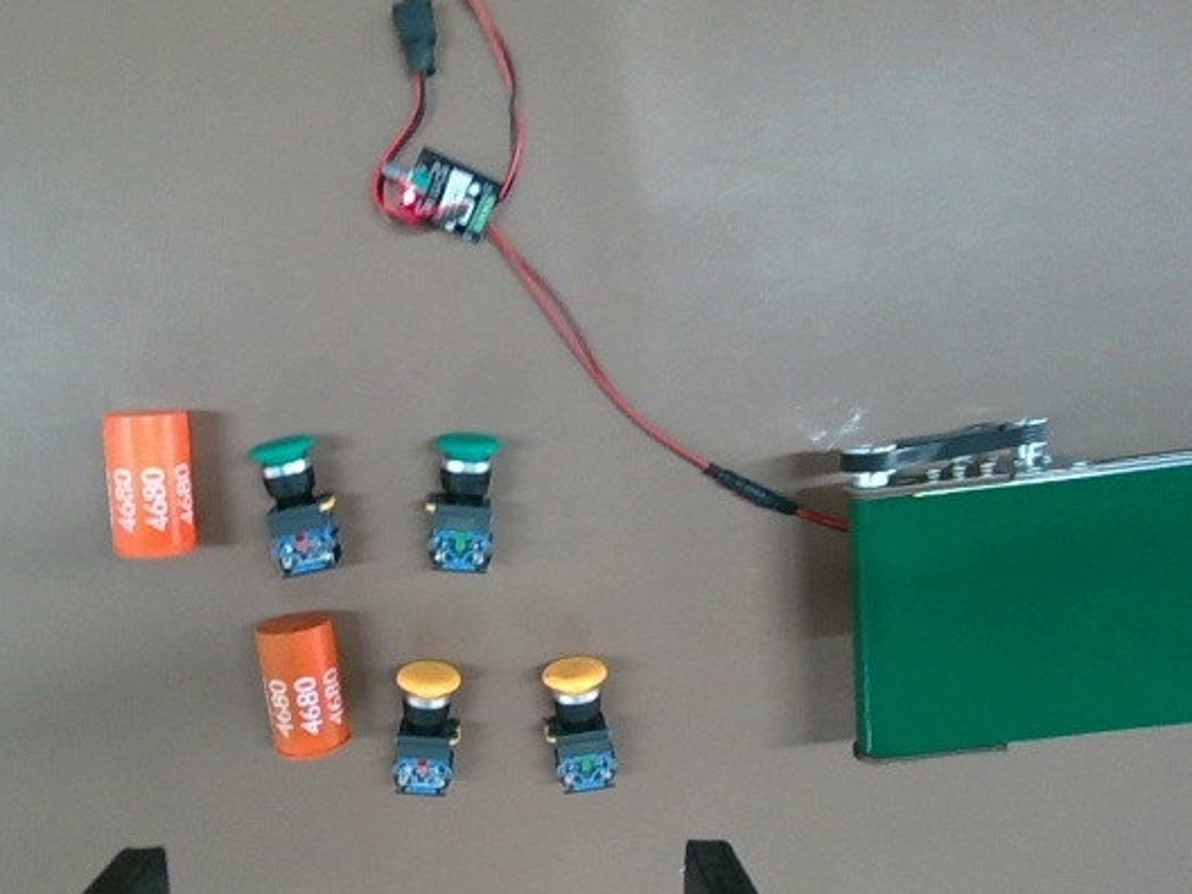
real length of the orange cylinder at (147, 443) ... 8.1 cm.
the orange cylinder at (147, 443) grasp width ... 4.5 cm.
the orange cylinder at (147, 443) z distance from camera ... 48.3 cm.
